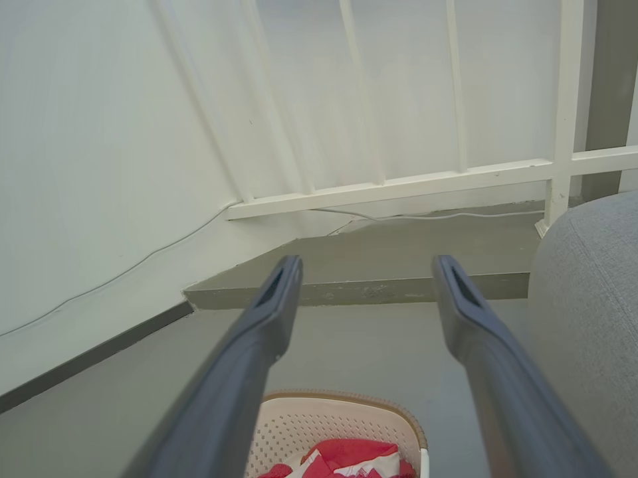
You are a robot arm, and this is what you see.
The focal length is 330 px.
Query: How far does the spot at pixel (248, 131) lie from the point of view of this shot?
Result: 36.6 inches
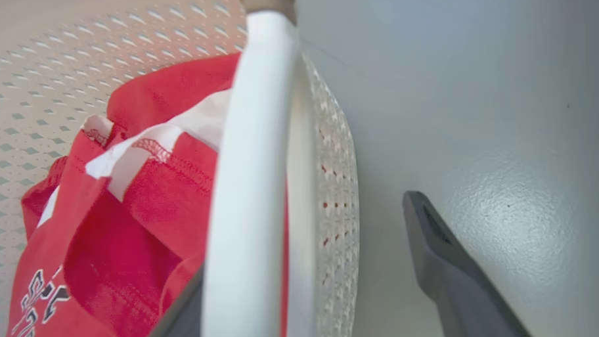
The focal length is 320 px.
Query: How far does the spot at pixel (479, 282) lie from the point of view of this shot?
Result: 2.6 inches
